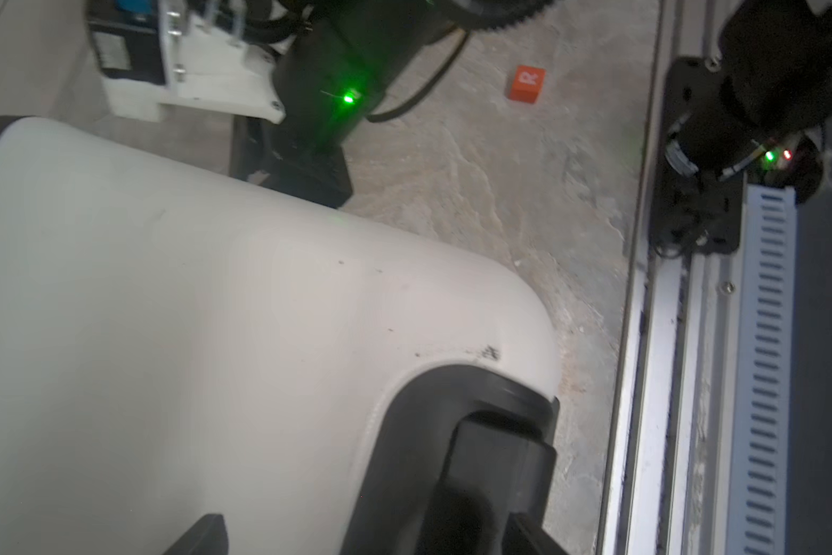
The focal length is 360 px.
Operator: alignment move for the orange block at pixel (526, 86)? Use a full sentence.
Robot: Along its own axes, the gripper should go toward the orange block at pixel (526, 86) by 17 centimetres right and 12 centimetres up.
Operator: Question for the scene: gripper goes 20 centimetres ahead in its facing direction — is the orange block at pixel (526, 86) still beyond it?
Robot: Yes.
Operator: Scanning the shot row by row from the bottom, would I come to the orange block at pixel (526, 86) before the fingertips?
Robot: No.
